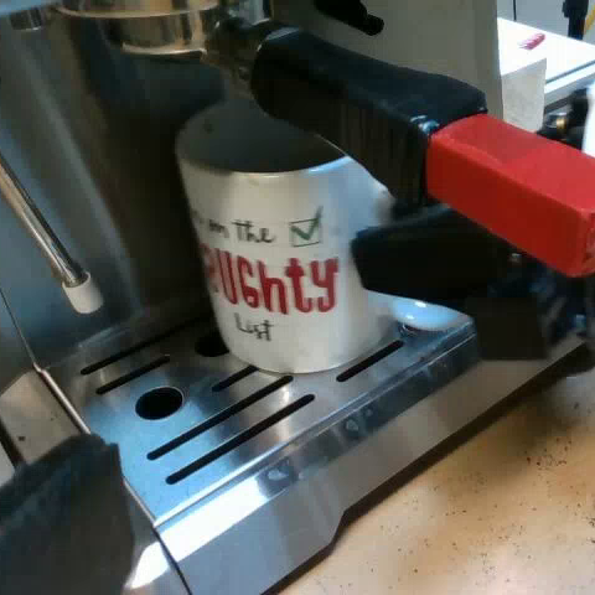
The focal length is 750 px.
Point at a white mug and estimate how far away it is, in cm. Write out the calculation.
Position in the image: (277, 267)
Edges: (200, 252), (387, 209)
Size in the image = sqrt((387 - 200)^2 + (252 - 209)^2) = 192 px
Actual size ≈ 7.3 cm
Depth = focal length * actual size / size in the image = 750 * 7.3 / 192 = 28.5 cm
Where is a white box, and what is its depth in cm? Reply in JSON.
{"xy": [522, 74], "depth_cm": 50.1}
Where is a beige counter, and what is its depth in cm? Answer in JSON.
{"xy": [534, 496], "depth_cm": 32.5}
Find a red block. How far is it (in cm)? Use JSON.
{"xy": [534, 192], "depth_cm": 15.0}
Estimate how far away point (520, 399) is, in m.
0.37
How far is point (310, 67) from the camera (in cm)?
19.8
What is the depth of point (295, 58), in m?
0.20
